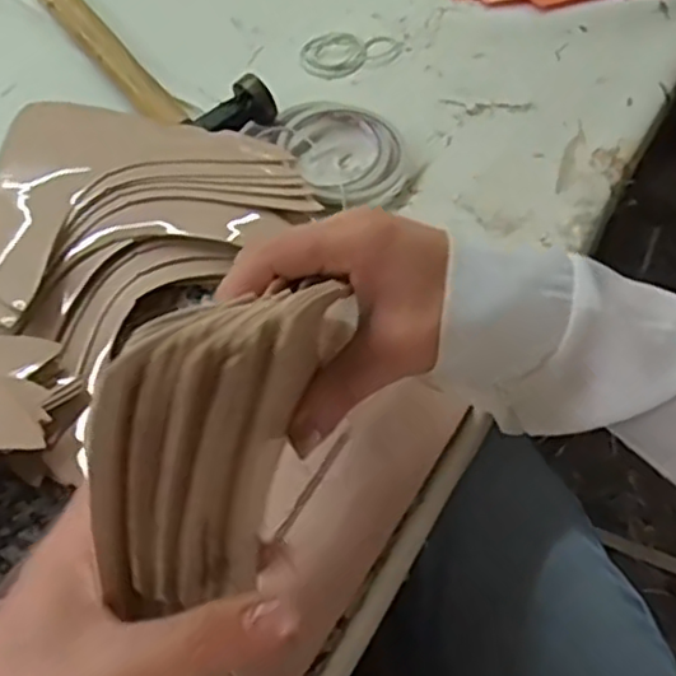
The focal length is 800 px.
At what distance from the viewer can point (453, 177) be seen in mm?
570

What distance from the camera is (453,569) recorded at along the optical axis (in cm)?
53.4

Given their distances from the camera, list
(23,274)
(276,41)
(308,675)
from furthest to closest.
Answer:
1. (276,41)
2. (23,274)
3. (308,675)

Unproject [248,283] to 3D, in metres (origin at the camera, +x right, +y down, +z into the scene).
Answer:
(-0.035, -0.022, 0.321)

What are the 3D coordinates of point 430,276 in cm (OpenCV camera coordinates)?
(3.8, -2.5, 32.8)

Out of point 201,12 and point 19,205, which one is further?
point 201,12

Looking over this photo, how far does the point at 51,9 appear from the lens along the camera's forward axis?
0.639 m

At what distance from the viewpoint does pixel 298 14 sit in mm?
659

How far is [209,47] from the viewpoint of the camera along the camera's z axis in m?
0.636

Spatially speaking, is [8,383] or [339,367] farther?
[8,383]

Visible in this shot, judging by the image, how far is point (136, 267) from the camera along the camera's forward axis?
473mm

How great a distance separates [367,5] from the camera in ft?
2.185

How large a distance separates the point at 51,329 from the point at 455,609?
0.311m

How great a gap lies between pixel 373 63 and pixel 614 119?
190 millimetres

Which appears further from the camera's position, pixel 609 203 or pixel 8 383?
pixel 609 203

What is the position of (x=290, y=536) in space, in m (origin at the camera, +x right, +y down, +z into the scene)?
(-0.023, 0.099, 0.403)

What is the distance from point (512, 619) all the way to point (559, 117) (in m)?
0.363

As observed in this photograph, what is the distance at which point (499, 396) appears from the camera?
0.377 meters

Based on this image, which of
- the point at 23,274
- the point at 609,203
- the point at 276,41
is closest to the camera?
the point at 23,274

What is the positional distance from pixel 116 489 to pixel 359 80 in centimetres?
44.5

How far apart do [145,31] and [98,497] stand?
48.9 cm

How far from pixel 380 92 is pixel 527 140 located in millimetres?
118

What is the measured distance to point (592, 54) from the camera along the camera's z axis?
0.632 metres
